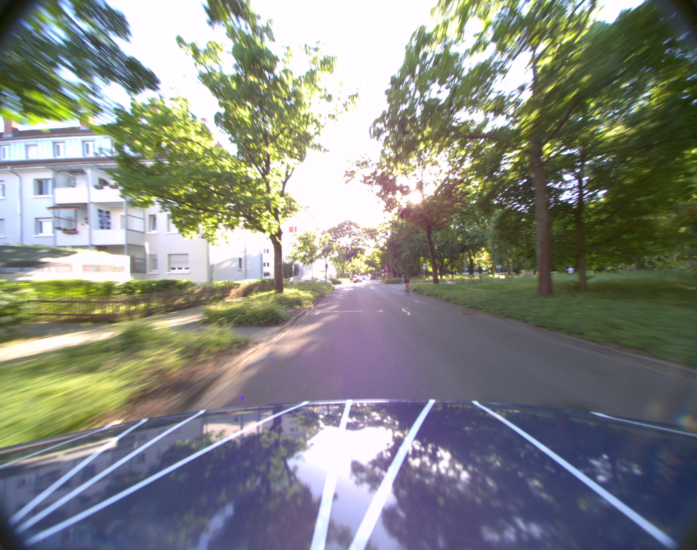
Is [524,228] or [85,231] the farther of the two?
[85,231]

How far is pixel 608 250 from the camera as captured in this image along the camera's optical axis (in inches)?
599

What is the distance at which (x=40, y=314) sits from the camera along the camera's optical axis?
7.87 metres

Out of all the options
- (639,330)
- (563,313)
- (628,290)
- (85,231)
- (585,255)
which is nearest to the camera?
(639,330)

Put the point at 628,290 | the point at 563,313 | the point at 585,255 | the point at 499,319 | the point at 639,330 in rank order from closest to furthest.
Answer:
the point at 639,330 < the point at 563,313 < the point at 499,319 < the point at 628,290 < the point at 585,255

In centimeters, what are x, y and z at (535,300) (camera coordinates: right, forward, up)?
(658, 868, -80)

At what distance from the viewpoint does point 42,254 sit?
8.88 meters

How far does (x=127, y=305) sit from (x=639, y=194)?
20.3 meters

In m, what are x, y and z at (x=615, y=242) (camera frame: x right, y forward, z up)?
(15.98, 14.71, 2.10)

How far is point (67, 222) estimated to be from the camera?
726 inches

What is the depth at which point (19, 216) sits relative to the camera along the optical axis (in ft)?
63.6

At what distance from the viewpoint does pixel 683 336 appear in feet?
14.5

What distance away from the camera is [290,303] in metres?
11.5

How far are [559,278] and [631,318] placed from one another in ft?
58.6

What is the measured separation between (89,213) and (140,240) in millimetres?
4946

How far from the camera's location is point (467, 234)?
36227 mm

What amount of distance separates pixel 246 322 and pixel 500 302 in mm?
9173

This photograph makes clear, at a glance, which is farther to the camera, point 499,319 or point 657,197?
point 657,197

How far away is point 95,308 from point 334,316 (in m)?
7.94

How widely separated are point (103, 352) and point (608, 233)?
1857 cm

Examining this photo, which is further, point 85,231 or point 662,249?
point 85,231

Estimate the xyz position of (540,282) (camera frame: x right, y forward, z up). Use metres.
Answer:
(6.44, 8.26, -0.17)

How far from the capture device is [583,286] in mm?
13021
